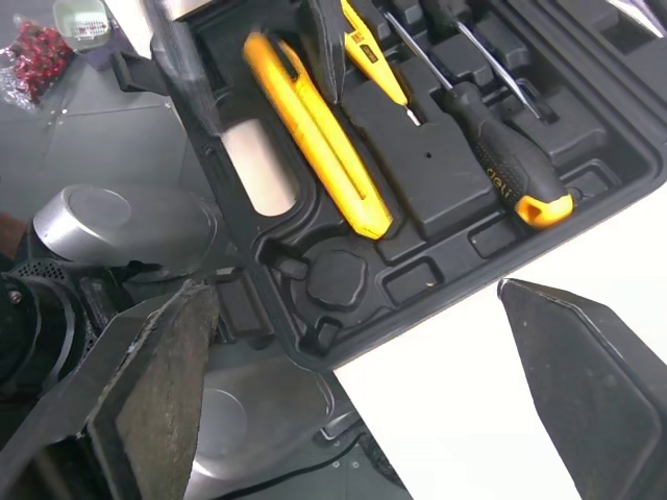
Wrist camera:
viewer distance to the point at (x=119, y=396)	6 cm
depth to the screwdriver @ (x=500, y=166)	20 cm
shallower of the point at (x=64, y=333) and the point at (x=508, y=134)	the point at (x=508, y=134)
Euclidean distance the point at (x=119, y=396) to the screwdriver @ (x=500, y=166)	19 cm
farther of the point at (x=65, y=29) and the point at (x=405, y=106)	the point at (x=65, y=29)
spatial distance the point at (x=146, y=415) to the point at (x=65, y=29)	154 cm
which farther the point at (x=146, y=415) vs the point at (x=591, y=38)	the point at (x=591, y=38)
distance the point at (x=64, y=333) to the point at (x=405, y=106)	27 cm
